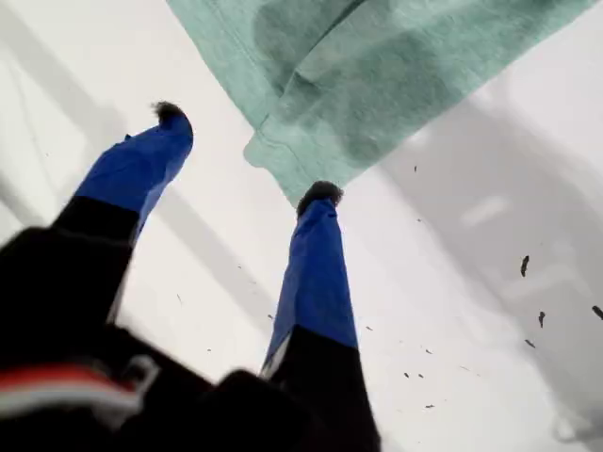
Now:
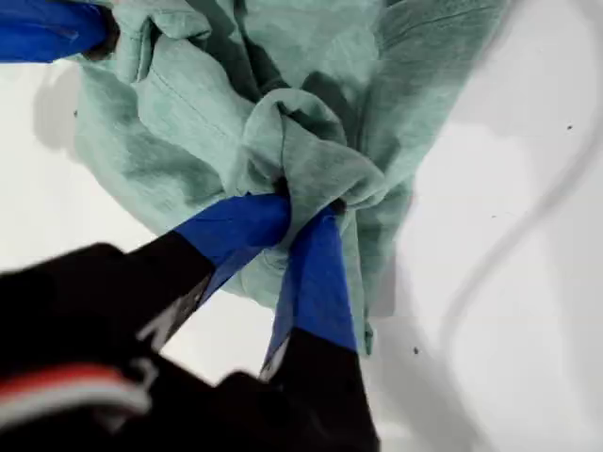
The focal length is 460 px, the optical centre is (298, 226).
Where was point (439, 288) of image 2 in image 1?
out of view
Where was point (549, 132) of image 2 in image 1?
out of view
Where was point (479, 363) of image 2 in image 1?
out of view
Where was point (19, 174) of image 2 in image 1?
out of view
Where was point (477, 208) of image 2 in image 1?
out of view
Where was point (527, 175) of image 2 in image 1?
out of view
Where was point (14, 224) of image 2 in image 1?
out of view
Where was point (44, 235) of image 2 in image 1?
out of view
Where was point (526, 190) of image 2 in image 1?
out of view
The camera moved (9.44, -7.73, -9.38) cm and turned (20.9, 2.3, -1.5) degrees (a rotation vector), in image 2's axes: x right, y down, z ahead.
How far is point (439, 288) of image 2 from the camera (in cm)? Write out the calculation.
In image 1: out of view, so can't triangulate
Estimated depth ≈ 22.1 cm
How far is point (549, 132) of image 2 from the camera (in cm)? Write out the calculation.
In image 1: out of view, so can't triangulate
Estimated depth ≈ 18.9 cm
